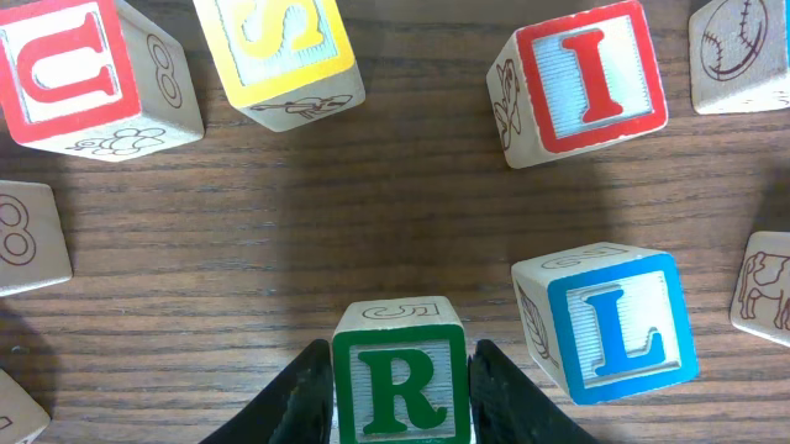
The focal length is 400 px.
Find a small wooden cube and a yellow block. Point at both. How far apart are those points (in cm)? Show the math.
Small wooden cube: at (399, 345), depth ≈ 8.8 cm
Yellow block: at (224, 31), depth ≈ 8.8 cm
Difference in the image plane ≈ 7.9 cm
Depth difference = 8.8 − 8.8 = 0.0 cm
Straight-line distance = √(difference in the image plane² + depth difference²) = √(7.9² + 0.0²) = 7.9 cm
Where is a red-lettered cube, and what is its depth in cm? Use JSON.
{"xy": [574, 79], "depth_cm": 8.8}
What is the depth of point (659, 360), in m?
0.09
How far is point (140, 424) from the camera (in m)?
0.12
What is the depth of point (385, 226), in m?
0.12
